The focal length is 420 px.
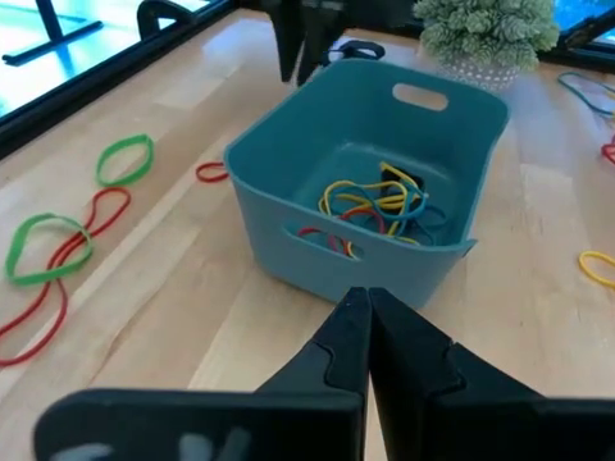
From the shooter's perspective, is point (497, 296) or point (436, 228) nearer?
point (497, 296)

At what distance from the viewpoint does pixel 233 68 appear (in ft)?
1.68

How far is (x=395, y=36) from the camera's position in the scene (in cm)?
63.3

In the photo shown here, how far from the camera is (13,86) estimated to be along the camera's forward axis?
220.2cm

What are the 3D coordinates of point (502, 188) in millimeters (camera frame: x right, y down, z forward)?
(175, -37, 367)

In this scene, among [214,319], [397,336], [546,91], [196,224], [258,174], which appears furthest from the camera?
[546,91]

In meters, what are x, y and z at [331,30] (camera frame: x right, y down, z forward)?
(0.023, -0.193, 0.400)

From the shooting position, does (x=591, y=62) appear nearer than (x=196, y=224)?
No

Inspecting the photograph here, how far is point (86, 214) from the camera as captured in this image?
305mm

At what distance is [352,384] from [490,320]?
233mm

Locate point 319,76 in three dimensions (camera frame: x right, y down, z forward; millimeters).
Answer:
(9, -117, 314)

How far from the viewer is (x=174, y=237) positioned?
295 mm

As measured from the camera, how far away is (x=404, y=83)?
1.129ft

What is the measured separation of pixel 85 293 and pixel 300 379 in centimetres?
23.7

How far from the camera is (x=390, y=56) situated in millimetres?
570

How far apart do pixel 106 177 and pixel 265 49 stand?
0.32m

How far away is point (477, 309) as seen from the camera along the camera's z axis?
0.27m

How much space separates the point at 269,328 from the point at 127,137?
24.4 cm

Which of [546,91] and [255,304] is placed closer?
[255,304]

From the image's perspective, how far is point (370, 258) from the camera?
20.5 centimetres

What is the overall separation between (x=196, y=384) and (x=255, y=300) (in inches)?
2.46

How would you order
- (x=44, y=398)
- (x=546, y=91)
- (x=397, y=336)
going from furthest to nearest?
(x=546, y=91) > (x=44, y=398) > (x=397, y=336)

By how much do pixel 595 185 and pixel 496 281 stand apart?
18.5cm
